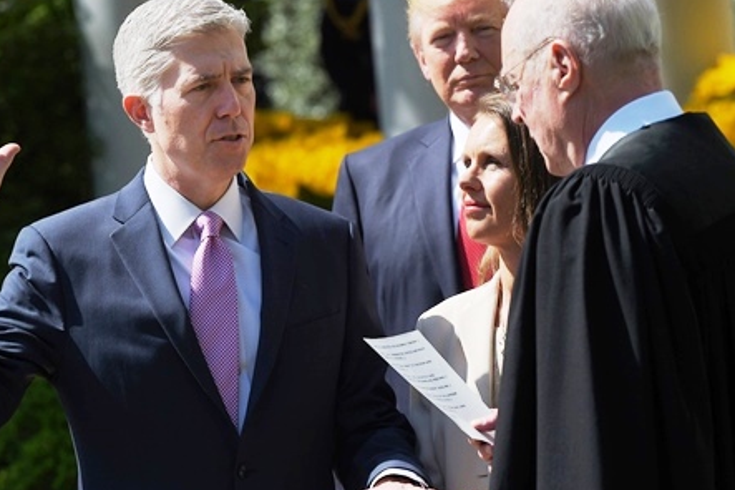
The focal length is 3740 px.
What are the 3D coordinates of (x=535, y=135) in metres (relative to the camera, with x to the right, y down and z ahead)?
(0.34, -0.22, 7.48)

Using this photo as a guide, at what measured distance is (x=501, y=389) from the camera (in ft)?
23.5

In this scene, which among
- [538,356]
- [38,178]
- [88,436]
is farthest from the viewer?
[38,178]

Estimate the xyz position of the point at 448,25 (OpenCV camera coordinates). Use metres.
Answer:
(0.24, -0.64, 10.90)

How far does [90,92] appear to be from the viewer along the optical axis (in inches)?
820

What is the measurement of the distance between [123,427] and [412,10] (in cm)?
327

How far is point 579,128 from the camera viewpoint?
7270 mm

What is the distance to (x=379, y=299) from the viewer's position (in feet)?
35.2

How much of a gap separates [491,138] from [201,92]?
3.16 ft

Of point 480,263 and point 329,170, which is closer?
point 480,263

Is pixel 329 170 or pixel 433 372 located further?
pixel 329 170

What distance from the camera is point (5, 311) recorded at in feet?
27.1

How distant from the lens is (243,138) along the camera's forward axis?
8.46 meters

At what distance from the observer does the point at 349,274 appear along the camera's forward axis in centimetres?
891

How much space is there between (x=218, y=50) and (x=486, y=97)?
0.99 metres

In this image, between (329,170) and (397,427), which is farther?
(329,170)

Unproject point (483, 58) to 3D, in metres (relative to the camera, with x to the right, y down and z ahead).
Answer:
(0.34, -0.54, 10.82)

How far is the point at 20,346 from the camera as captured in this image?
8142 millimetres

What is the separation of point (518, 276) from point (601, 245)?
348 millimetres

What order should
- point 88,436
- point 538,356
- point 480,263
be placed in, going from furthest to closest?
point 480,263 → point 88,436 → point 538,356

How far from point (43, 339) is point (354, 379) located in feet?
2.85

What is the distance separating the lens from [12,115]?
70.2 feet

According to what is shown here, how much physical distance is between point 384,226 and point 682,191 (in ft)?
13.0
